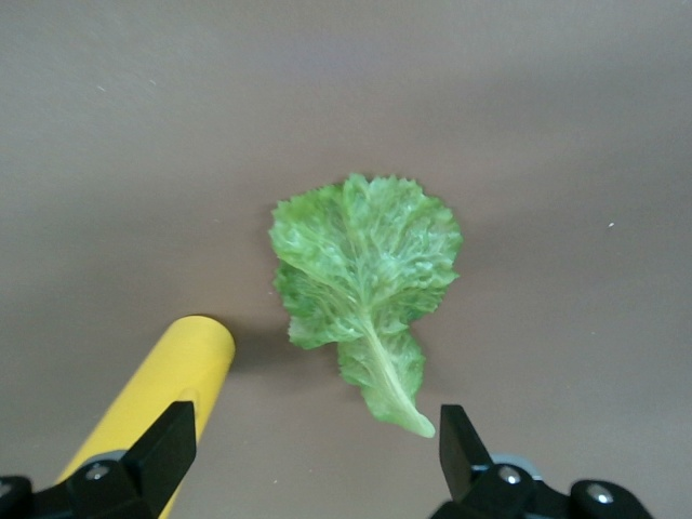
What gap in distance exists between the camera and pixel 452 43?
0.707ft

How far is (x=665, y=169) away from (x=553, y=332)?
0.120 metres

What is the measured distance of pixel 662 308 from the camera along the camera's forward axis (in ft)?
0.916

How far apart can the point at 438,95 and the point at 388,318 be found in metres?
0.132

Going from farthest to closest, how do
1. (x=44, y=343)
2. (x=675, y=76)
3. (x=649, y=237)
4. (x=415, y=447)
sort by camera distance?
(x=415, y=447) > (x=44, y=343) > (x=649, y=237) > (x=675, y=76)

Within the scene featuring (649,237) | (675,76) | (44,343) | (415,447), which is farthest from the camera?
(415,447)

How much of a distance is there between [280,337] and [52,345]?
161mm

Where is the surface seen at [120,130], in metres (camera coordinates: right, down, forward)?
(-0.128, -0.073, 0.232)

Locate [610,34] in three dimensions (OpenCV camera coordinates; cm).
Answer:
(13.5, -11.7, 21.4)

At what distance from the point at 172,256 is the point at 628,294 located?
0.977 ft

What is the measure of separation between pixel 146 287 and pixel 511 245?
0.236m

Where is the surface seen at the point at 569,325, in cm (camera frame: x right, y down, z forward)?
(15.1, 4.4, 28.4)

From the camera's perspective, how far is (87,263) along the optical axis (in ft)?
0.869

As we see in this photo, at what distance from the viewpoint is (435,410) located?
1.033ft

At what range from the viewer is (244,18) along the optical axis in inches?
8.30

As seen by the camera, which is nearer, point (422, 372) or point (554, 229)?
point (554, 229)

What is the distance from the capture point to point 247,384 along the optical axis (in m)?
0.304

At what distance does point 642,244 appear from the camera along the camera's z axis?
260 mm

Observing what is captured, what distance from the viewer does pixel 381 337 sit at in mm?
262

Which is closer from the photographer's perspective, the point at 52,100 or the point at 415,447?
the point at 52,100

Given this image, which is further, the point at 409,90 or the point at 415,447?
the point at 415,447

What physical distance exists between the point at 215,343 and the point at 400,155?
6.36 inches

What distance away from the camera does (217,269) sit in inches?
10.51

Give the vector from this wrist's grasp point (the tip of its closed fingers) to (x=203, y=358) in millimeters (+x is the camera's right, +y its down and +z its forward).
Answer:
(-75, -2, 84)

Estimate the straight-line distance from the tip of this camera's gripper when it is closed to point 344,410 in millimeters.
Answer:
160

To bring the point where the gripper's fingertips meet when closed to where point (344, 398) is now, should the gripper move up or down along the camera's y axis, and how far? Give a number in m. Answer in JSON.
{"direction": "down", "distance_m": 0.042}

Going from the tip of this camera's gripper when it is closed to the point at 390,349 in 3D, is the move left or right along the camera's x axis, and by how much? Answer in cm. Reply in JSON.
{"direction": "right", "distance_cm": 3.8}
